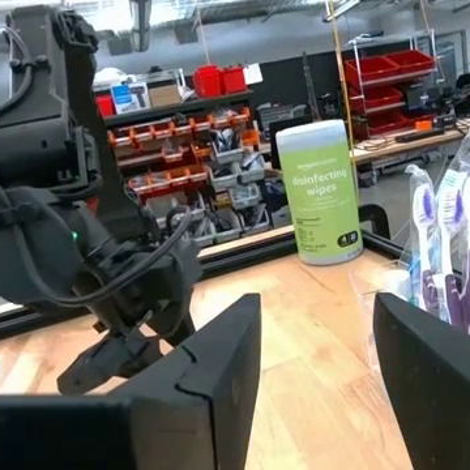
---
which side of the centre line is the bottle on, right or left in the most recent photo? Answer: right
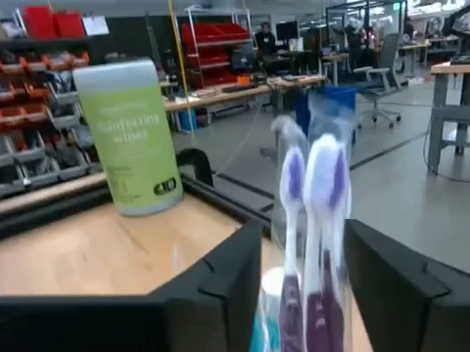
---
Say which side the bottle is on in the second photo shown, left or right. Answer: left
